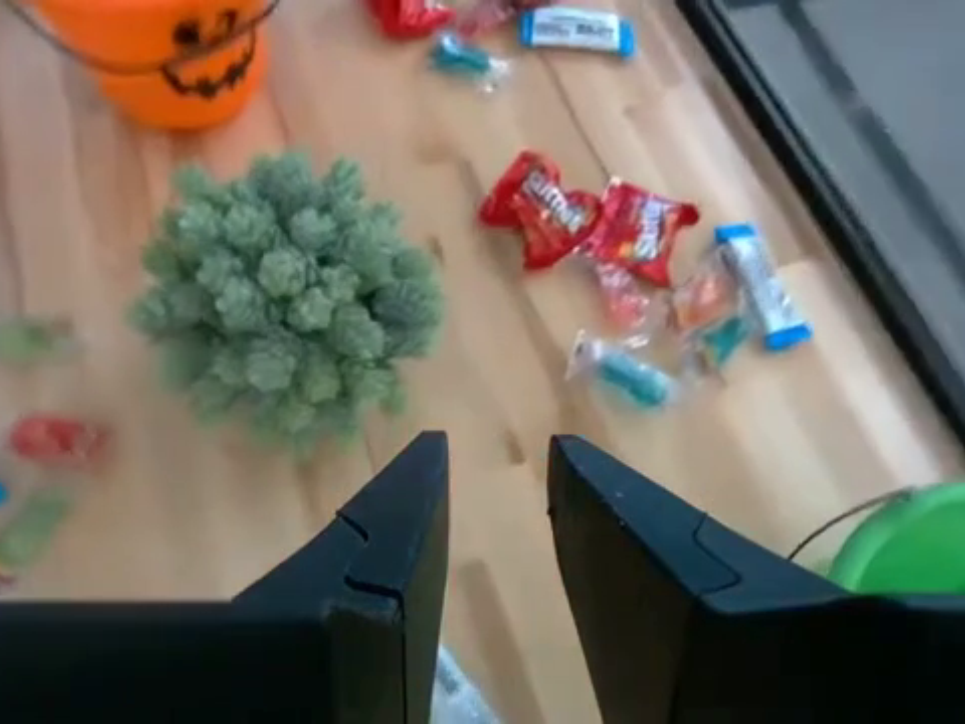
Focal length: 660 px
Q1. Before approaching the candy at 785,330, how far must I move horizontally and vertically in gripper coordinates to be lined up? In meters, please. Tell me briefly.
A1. Move 0.206 m to the right and 0.077 m down.

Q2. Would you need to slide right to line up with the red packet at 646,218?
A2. Yes.

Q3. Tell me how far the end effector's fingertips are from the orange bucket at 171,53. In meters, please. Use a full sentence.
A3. The orange bucket at 171,53 is located 0.370 m from the end effector's fingertips.

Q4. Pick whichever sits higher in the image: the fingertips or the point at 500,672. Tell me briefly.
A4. The fingertips are higher in the image.

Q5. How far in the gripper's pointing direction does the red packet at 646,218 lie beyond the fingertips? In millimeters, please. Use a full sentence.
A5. The axial distance from the jaws to the red packet at 646,218 is 356 mm.

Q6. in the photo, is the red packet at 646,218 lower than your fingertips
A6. No.

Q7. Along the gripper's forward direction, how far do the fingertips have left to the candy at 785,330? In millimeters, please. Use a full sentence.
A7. The approach depth from the fingertips to the candy at 785,330 is about 312 mm.

